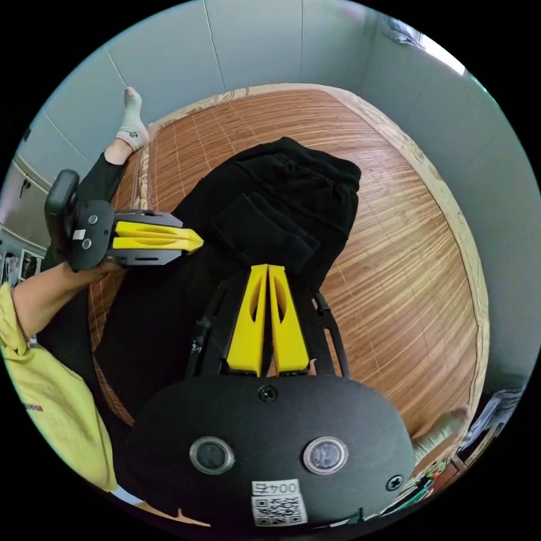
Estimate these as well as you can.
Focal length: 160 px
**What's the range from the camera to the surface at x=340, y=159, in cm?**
18.3

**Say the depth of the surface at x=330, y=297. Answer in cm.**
19.1

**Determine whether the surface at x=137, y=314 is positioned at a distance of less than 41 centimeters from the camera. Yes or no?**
Yes.

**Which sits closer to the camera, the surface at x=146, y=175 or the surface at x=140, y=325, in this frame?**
surface at x=140, y=325

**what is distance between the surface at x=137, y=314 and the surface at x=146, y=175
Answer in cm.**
29.7

